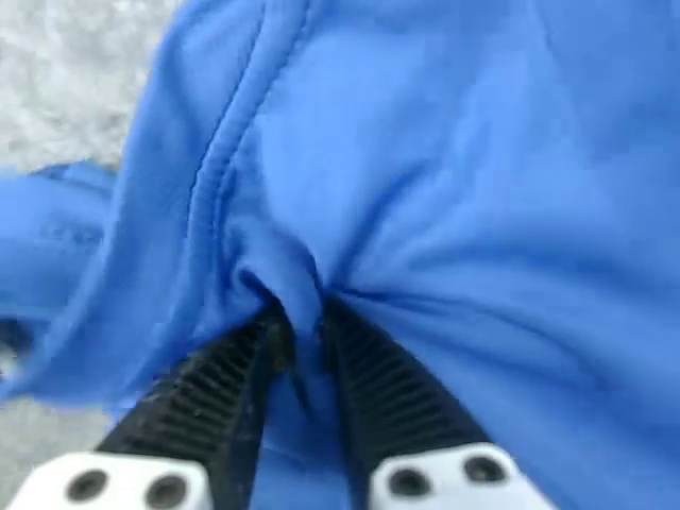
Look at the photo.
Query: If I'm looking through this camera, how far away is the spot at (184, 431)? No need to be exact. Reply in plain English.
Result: The camera is separated from the spot at (184, 431) by 3 inches.
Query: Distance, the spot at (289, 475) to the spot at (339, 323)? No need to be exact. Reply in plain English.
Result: The distance from the spot at (289, 475) to the spot at (339, 323) is 2 inches.
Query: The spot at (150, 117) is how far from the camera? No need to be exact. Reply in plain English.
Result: The distance from the camera to the spot at (150, 117) comes out to 4 inches.
